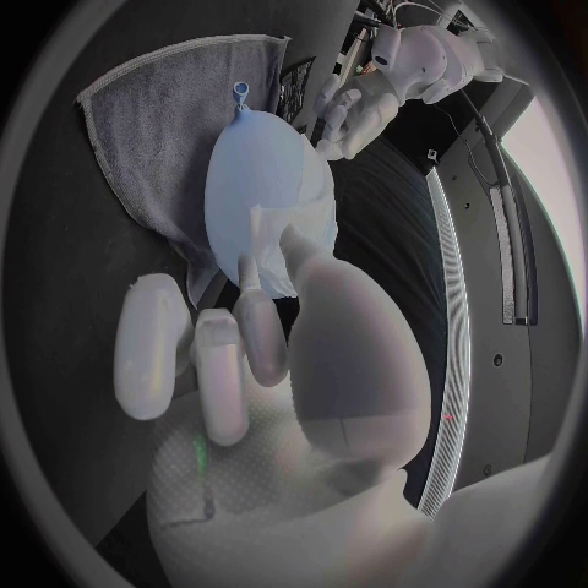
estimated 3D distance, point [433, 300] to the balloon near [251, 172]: 164 cm.
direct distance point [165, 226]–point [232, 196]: 7 cm.
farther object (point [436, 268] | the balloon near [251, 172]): Point [436, 268].
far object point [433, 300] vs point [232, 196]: Point [433, 300].
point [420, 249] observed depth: 122 cm.
